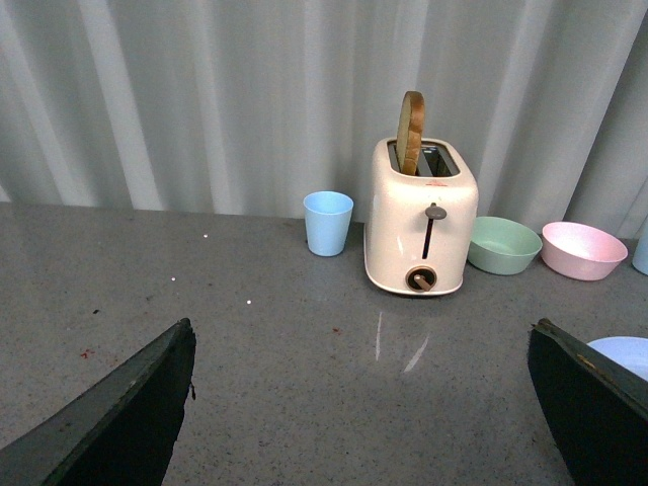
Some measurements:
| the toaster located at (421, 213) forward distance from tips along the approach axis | 361 millimetres |
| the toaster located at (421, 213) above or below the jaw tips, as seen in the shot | above |
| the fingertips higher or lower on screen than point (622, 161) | lower |
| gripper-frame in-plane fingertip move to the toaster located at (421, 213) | 108 millimetres to the right, 134 millimetres down |
